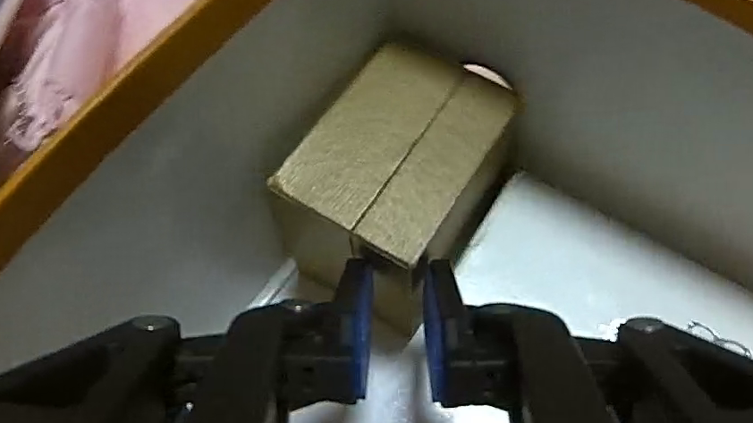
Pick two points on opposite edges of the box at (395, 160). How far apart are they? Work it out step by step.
True size ≈ 7.2 cm
Edge pixels: (325, 283), (451, 64)
Size in pixels = sqrt((451 - 325)^2 + (283 - 64)^2) = 253 px
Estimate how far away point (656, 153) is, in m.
0.17
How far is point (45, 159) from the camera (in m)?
0.10
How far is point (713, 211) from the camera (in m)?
0.17
